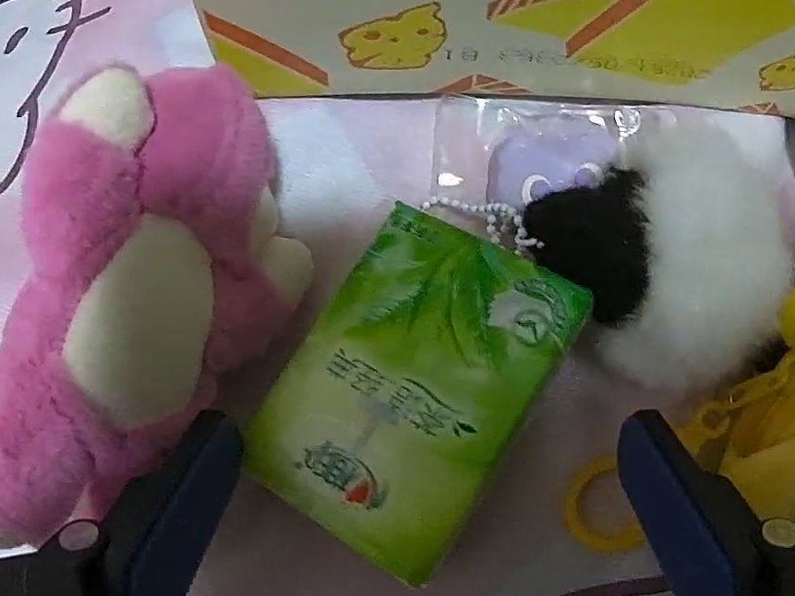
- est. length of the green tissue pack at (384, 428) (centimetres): 7.1
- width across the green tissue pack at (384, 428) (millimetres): 48
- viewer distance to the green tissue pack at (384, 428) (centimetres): 11.3
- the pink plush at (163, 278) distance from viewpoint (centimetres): 10.5
